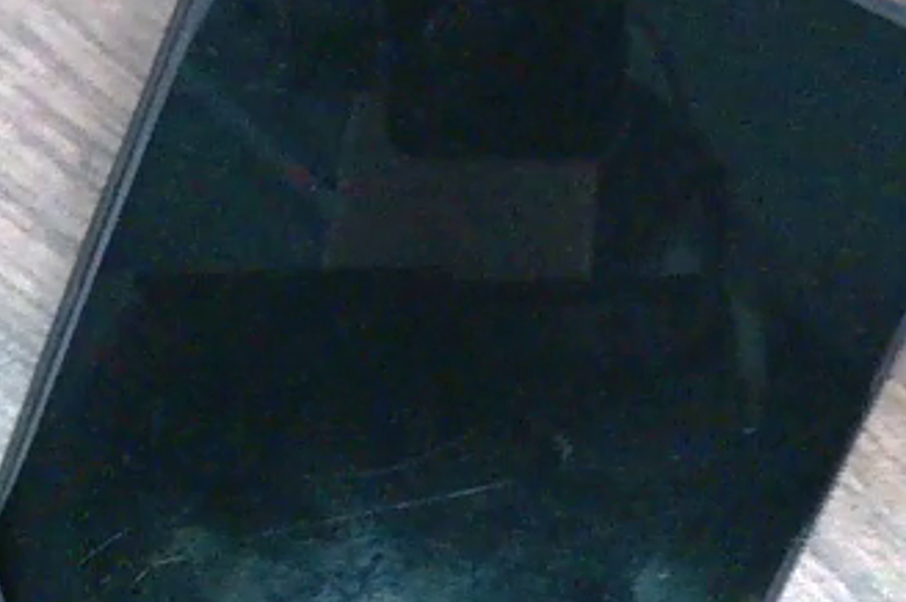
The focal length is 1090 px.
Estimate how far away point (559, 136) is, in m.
0.096
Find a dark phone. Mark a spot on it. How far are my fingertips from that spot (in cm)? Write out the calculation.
Where the fingertips would meet: at (504, 599), depth ≈ 9.5 cm
Dark phone: at (531, 208), depth ≈ 9.6 cm
Ahead = object depth - fingertip depth = 9.6 - 9.5 = 0.1 cm
Right of the fingertips ≈ 0.2 cm
Down from the fingertips ≈ -3.4 cm
Straight-line distance = √(ahead² + right² + down²) = √(0.1² + 0.2² + (-3.4)²) = 3.4 cm
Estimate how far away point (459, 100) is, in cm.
9.5
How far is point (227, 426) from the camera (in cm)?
9.8
